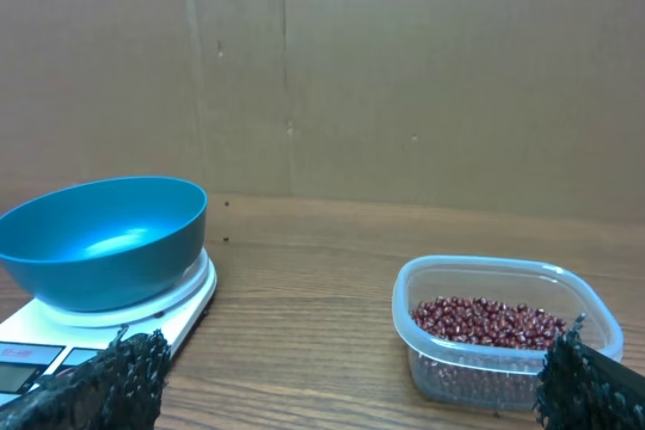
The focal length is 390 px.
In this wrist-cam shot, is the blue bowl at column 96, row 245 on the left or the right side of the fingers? Left
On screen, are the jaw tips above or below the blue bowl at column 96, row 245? Below
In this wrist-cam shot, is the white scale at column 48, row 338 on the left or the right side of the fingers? Left
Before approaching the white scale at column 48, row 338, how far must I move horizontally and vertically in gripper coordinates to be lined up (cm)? 25.3 cm to the left, 15.0 cm down
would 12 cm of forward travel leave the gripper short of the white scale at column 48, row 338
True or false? True
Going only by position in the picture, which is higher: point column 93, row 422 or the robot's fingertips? The robot's fingertips
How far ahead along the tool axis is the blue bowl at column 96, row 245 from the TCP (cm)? About 27.2 cm
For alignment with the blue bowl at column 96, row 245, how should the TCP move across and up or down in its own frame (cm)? 27.3 cm to the left, 12.3 cm down
